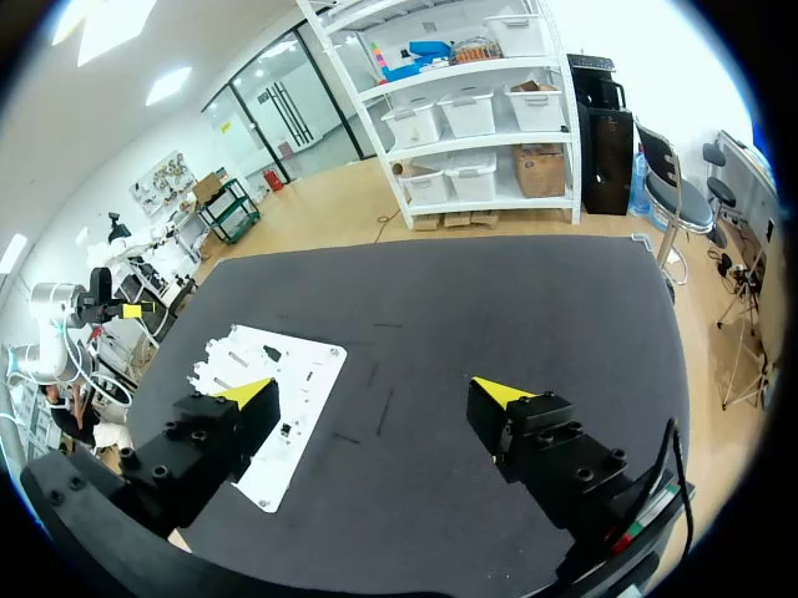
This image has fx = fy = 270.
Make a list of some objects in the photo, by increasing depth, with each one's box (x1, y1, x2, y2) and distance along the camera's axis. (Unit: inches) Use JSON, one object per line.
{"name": "white plastic bin", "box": [504, 86, 565, 132], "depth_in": 33.6}
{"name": "white plastic bin", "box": [438, 86, 495, 137], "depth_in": 39.6}
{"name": "white metal shelf", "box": [387, 116, 572, 162], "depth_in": 39.8}
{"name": "cardboard box", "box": [512, 143, 565, 198], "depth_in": 43.0}
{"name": "white plastic bin", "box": [382, 97, 440, 150], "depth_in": 45.1}
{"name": "white plastic bin", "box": [445, 151, 496, 202], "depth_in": 49.1}
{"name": "white metal shelf", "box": [409, 168, 572, 216], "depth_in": 51.4}
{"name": "cardboard box", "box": [471, 211, 499, 228], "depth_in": 55.0}
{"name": "white plastic bin", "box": [399, 161, 451, 206], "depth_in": 56.7}
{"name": "cardboard box", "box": [444, 212, 471, 228], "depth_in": 60.6}
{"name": "cardboard box", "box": [414, 214, 440, 230], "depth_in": 63.7}
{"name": "cardboard box", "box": [192, 173, 222, 206], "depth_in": 101.4}

